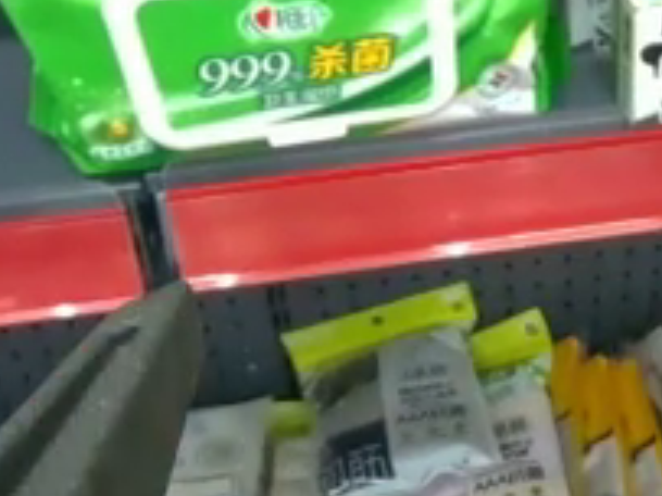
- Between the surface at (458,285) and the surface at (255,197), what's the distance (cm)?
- Approximately 42.9 cm
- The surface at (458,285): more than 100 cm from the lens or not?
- Nope
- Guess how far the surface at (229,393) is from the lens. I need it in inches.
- Approximately 36.2 in
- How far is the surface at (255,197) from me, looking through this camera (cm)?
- Approximately 44.5 cm
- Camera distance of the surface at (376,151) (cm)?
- Approximately 44.6 cm
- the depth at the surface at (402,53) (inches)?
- Approximately 16.4 in
